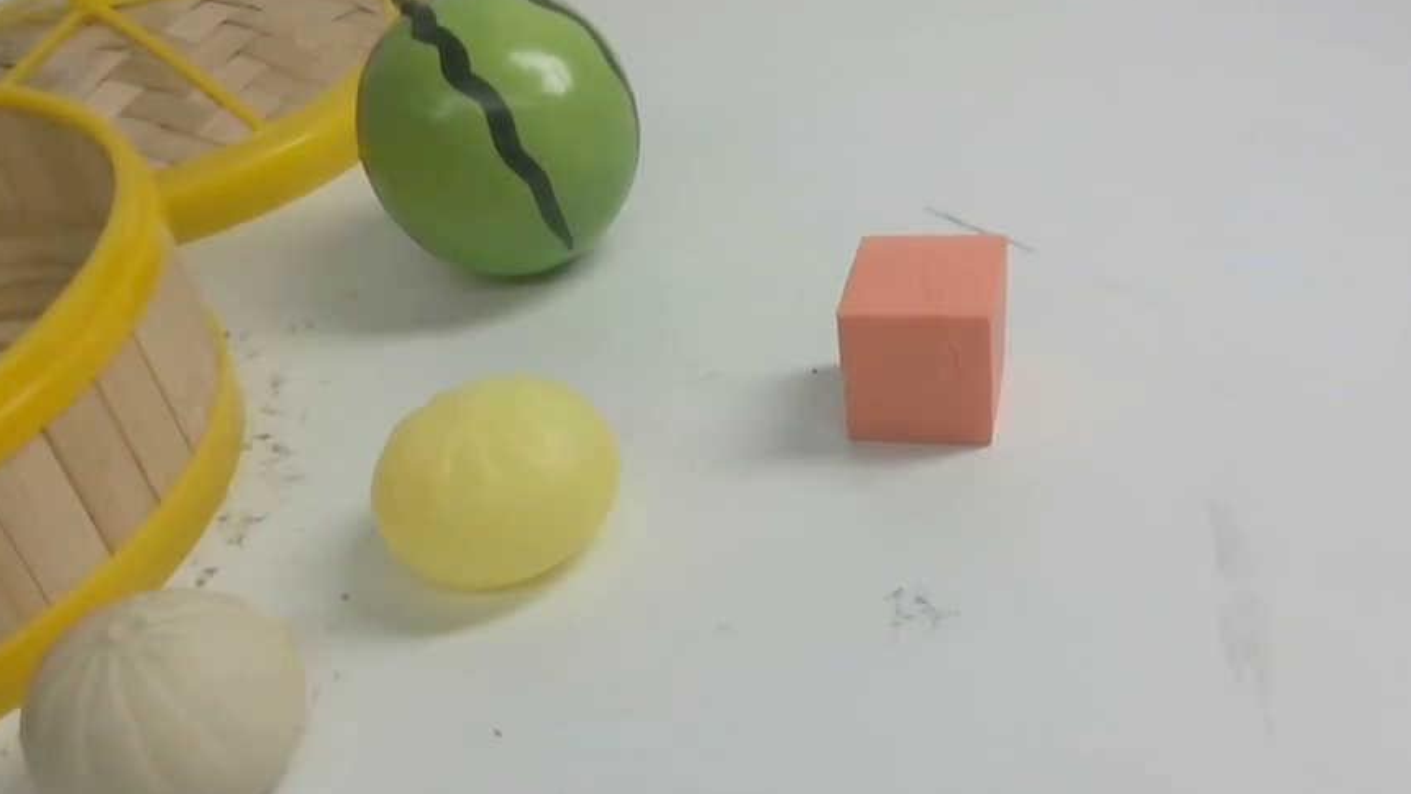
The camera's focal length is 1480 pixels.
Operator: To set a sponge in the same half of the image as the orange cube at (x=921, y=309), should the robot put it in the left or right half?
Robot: Right
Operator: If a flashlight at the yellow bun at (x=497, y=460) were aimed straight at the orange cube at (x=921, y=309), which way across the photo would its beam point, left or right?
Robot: Right
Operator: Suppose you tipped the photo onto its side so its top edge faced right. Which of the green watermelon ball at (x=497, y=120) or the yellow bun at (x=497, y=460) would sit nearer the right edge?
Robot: The green watermelon ball
